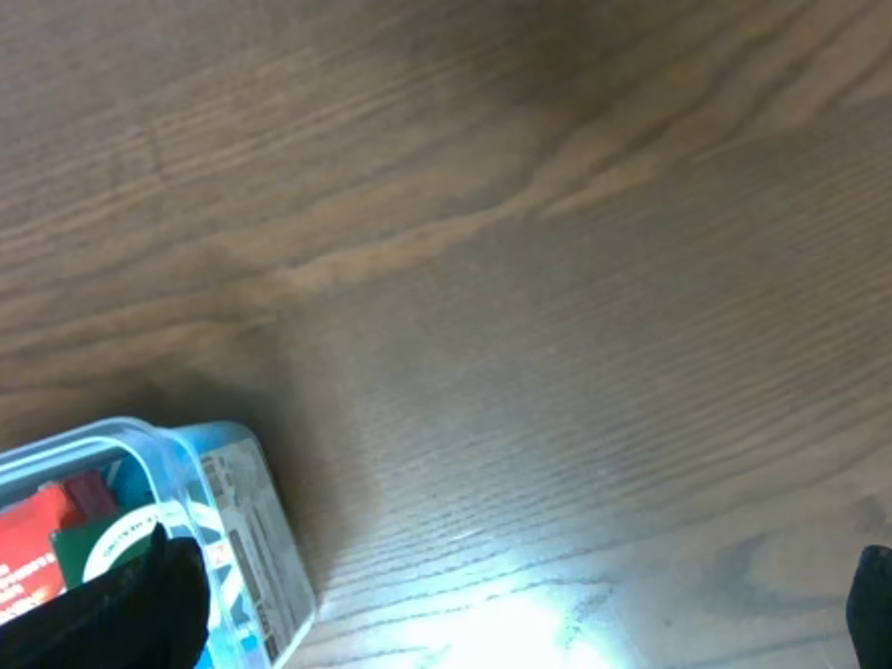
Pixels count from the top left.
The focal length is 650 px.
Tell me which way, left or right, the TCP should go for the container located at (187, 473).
left
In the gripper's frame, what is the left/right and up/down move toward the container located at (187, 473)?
left: 13.2 cm, down: 7.4 cm
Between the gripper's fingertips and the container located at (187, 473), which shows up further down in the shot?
the gripper's fingertips
